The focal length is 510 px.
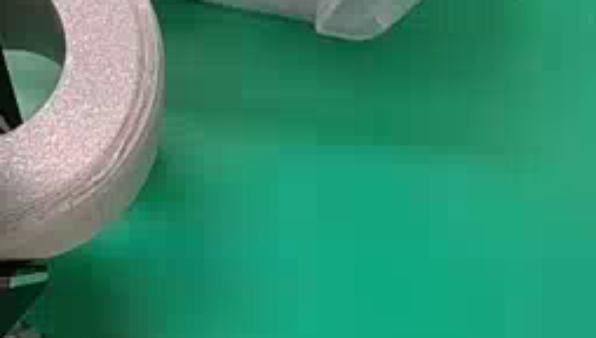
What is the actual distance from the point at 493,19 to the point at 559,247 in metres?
0.143

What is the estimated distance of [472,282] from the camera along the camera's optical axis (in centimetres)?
28.2

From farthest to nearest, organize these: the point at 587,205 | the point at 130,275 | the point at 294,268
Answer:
the point at 587,205, the point at 294,268, the point at 130,275

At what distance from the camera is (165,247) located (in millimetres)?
232

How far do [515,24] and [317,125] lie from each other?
153 mm

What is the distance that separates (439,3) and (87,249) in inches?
9.64

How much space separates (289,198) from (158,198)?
0.066m

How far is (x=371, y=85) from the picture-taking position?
289 mm

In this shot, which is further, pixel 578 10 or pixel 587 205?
pixel 578 10

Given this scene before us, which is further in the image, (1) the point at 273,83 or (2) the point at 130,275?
(1) the point at 273,83

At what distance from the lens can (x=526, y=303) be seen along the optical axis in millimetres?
290

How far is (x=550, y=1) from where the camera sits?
1.144ft

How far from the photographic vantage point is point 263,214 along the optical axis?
25.2 centimetres

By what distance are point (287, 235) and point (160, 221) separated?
0.206 ft

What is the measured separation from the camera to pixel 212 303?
0.233 metres

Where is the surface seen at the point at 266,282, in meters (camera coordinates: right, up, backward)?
(-0.016, -0.056, -0.244)

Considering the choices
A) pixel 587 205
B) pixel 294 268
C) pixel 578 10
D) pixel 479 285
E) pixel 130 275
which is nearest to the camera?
pixel 130 275

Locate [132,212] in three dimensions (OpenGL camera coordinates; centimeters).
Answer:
(-7.8, -2.0, -23.1)

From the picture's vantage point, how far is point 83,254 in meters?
0.219

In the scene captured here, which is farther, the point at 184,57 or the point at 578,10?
the point at 578,10

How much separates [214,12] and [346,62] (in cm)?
7.6

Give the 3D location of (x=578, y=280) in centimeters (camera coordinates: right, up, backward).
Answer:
(16.3, -6.6, -30.5)

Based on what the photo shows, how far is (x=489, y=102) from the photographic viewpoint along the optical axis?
313 millimetres
